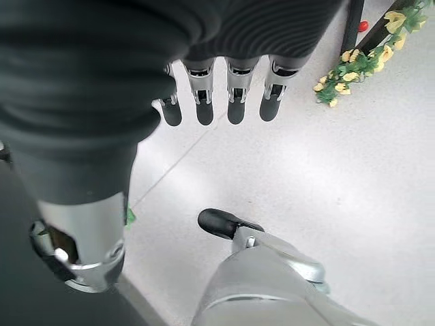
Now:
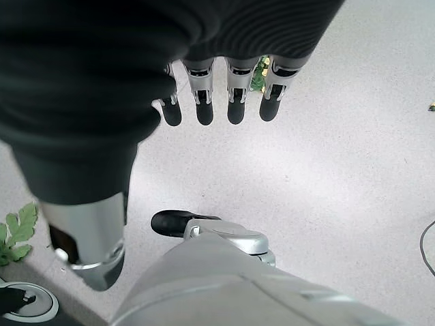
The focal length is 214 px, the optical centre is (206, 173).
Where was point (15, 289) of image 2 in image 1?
hidden
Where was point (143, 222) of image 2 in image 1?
[190, 216]
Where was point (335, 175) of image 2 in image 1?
[391, 206]
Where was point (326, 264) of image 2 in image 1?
[363, 293]
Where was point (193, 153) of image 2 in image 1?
[247, 158]
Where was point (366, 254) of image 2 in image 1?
[404, 291]
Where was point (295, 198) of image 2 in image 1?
[344, 222]
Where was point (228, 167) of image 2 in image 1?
[280, 178]
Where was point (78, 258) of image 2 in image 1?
on the gripper
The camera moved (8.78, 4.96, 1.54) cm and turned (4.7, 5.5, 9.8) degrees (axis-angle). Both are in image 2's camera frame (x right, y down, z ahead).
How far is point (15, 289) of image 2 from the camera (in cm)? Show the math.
Match in image 1: hidden, so can't triangulate
Depth ≈ 44.9 cm
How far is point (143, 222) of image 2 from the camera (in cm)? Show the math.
Match in image 1: (190, 216)
Lens distortion: small
Corrected for the turn = (190, 216) rotated by (-4.7, -5.5, -9.8) degrees = (178, 239)
Disparity in x = 178 - 143 = 35 px
Pixels from centre = 178 - 206 = -28 px
Depth = (focal length × move right - pixels from centre × move ahead) / disparity = (214 × 8.78 - (-28) × 1.54) / 35 = (1878.92 - (-43.12)) / 35 = 1922.04 / 35 = 54.9 cm
